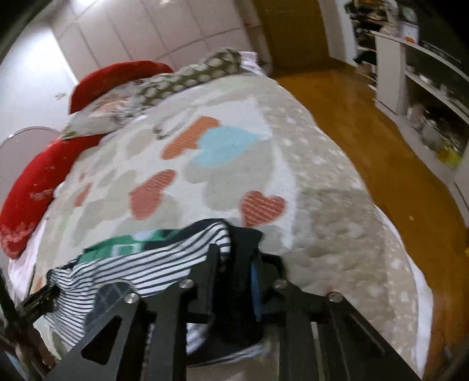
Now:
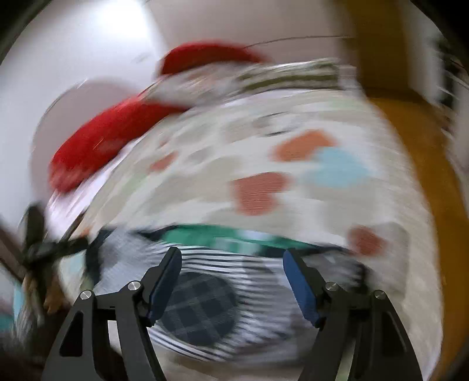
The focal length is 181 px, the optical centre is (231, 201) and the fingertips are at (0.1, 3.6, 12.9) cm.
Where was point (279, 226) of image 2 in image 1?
[169, 219]
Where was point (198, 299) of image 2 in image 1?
[113, 308]
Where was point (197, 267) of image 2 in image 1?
[104, 280]
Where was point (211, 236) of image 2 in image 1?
[109, 247]
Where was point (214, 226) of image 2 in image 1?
[116, 238]
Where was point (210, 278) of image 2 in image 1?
[115, 285]
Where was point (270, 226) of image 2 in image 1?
[162, 221]
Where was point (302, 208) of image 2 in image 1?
[190, 194]
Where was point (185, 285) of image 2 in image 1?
[102, 299]
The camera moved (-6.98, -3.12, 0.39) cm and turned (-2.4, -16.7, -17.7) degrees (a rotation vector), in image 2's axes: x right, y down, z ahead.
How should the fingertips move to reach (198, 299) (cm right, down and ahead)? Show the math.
In image 1: (113, 308)
Lens distortion: too large to triangulate
Depth: about 17.7 cm
Right of the camera: about -3.6 cm
Down from the camera: about 10.8 cm
From the fingertips = (right, down, depth) - fingertips = (-3.6, 10.8, 17.7) - (0.1, 3.6, 12.9) = (-3.7, 7.2, 4.8) cm
Between the fingers? no
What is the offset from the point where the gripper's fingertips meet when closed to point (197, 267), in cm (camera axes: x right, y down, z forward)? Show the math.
In image 1: (104, 280)
Lens distortion: too large to triangulate
Depth: about 20.2 cm
Right of the camera: about -4.0 cm
Down from the camera: about 7.8 cm
From the fingertips = (right, down, depth) - fingertips = (-4.0, 7.8, 20.2) - (0.1, 3.6, 12.9) = (-4.1, 4.2, 7.3) cm
Between the fingers? no
